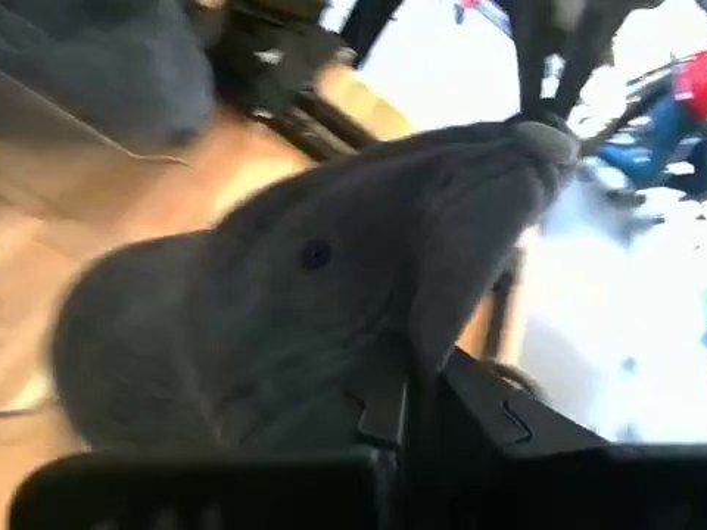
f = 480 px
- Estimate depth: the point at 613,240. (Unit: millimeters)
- 2591 mm or so.
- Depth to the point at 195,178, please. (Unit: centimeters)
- Close to 42.9 cm.
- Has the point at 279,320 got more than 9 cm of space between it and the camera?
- Yes
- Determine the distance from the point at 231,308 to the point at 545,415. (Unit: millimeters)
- They're about 88 mm apart.
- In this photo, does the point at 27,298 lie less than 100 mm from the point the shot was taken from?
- No
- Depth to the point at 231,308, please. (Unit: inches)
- It's about 5.1 in away.
